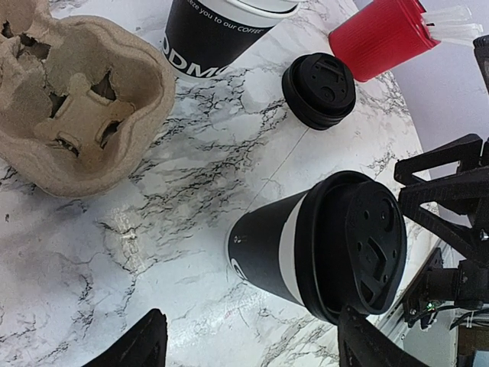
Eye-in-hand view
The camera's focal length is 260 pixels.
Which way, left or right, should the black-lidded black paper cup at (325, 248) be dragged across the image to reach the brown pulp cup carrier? Left
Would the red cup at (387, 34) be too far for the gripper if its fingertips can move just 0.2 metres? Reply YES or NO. YES
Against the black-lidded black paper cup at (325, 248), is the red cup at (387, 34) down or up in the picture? Up
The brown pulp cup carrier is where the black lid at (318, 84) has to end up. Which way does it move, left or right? Left
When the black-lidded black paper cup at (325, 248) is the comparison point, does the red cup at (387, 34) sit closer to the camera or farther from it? Farther
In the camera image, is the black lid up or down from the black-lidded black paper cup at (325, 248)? Up
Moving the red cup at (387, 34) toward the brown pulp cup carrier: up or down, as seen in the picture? Down
